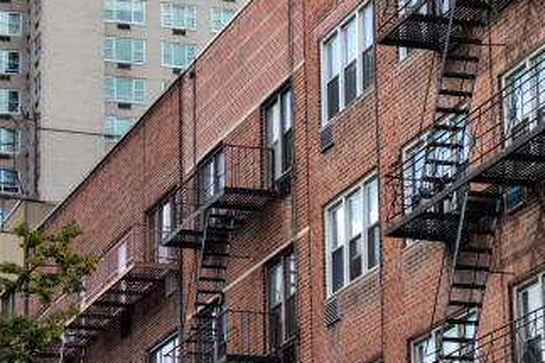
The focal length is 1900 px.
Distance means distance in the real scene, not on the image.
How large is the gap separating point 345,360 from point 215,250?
8.10 meters

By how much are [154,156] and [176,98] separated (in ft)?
6.34

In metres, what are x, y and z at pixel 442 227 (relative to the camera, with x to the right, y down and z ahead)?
(2.90, 0.78, 32.54)

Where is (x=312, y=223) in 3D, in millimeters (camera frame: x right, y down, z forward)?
(831, 867, 39127)

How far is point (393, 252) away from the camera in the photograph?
35.1 meters

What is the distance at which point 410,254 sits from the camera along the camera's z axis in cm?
3449

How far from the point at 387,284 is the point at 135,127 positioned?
17.6 meters

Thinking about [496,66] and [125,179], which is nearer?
[496,66]

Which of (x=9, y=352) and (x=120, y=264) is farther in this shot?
(x=120, y=264)

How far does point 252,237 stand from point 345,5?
6.44 metres

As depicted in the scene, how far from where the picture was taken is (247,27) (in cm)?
4392

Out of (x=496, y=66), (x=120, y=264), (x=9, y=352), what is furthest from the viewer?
(x=120, y=264)

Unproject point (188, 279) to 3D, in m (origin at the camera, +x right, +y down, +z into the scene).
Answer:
(-2.04, 2.36, 45.81)

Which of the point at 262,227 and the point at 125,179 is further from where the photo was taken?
the point at 125,179

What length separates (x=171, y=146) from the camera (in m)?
48.5

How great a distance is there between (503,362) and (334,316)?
290 inches

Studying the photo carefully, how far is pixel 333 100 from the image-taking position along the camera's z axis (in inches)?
1527

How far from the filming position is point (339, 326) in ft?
122

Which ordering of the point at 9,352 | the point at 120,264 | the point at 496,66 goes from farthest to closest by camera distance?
the point at 120,264
the point at 9,352
the point at 496,66

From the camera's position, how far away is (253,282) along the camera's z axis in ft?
138

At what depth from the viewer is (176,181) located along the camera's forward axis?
156 feet

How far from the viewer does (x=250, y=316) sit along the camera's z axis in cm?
4170

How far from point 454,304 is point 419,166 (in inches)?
136
